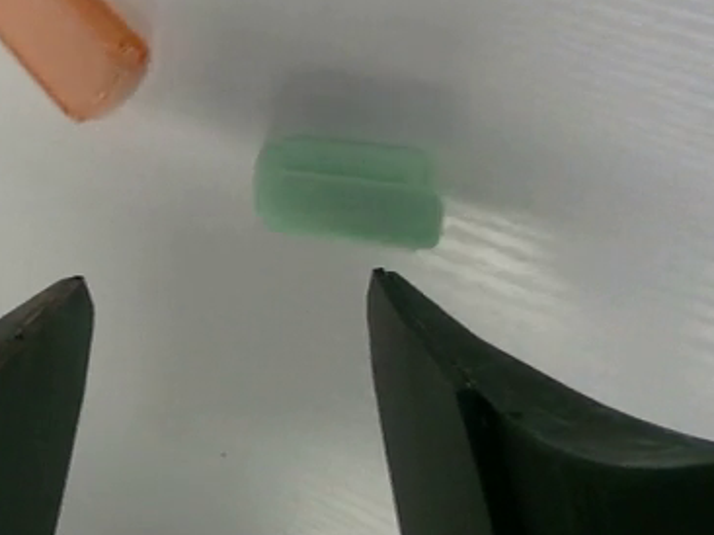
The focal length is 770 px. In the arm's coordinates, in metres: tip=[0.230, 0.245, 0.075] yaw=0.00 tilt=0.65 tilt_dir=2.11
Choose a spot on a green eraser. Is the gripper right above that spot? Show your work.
Green eraser: pixel (326, 186)
Where the gripper would land: (285, 230)
Error right in the image ≈ 0.009 m
Error up in the image ≈ 0.012 m
Image right, in the arm's axes = (cos(yaw), sin(yaw)) = (cos(0.00), sin(0.00)) = (1.000, 0.000)
Image up, in the arm's axes = (-sin(yaw), cos(yaw)) = (0.000, 1.000)
Move = error right × image right + error up × image up = 0.009 × (1.000, 0.000) + 0.012 × (0.000, 1.000) = (0.009, 0.012) m
Target = tip + move = (0.230, 0.245) + (0.009, 0.012) = (0.239, 0.257) m
Length of the move = √(0.009² + 0.012²) = 0.015 m
Lined up (within 0.02 m)? 0.015 < 0.02, so yes
